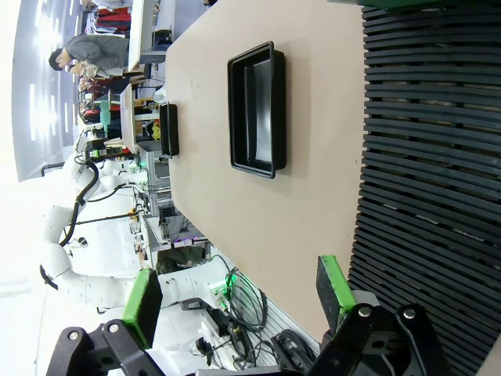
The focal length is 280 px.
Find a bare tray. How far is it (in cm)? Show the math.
Position in the image: (257, 109)
Endpoints: (256, 46), (256, 174)
Apparent size = 174 - 46 = 128 px
True size ≈ 19.3 cm
Depth = focal length * true size / apparent size = 280 * 19.3 / 128 = 42.2 cm
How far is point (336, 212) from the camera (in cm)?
33.0
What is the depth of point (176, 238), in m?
3.056
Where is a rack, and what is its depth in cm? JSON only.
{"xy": [430, 156], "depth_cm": 19.5}
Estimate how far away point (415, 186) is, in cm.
21.2
